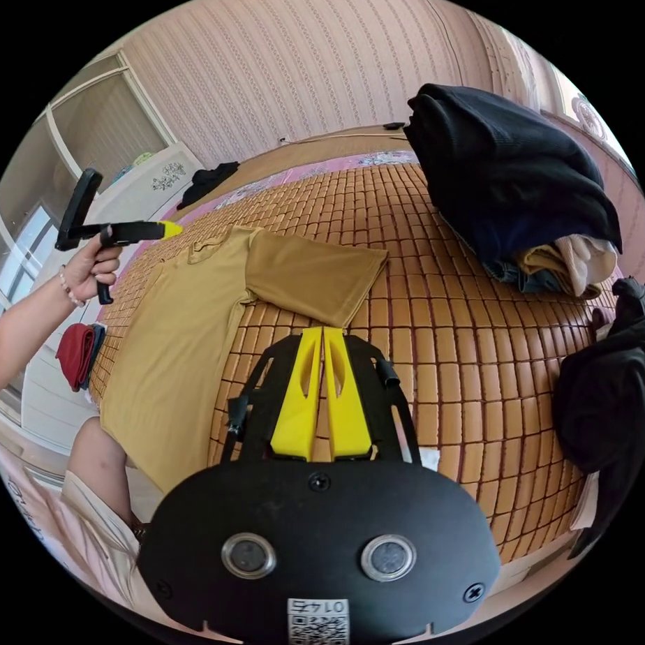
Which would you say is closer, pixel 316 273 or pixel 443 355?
pixel 443 355

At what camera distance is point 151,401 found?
235mm

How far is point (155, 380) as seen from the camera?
0.837ft

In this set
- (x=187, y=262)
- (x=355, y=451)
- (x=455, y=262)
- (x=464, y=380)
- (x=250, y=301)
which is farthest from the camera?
(x=187, y=262)

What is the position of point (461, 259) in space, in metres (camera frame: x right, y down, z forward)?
(0.183, -0.084, 0.214)

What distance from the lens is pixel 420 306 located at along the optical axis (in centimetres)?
19.7

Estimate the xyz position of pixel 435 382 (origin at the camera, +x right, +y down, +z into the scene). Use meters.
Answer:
(0.103, 0.053, 0.156)

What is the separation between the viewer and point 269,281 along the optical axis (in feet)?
0.94

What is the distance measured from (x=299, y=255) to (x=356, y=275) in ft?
0.34

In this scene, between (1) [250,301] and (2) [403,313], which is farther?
(1) [250,301]

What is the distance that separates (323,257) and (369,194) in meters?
0.21

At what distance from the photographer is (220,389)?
0.696ft

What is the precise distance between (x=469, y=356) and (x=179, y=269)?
615 mm

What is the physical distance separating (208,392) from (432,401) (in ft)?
0.83

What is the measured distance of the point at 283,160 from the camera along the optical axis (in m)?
0.76

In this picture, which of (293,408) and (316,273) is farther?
(316,273)

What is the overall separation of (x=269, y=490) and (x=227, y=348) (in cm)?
22.8

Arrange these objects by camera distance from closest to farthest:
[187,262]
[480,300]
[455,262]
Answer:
[480,300]
[455,262]
[187,262]

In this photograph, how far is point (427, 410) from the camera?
0.15 metres

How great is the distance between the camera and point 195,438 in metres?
0.19

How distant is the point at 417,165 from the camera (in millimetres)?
391

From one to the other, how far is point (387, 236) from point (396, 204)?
0.11 m

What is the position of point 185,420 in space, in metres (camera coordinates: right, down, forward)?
(-0.183, 0.129, 0.204)
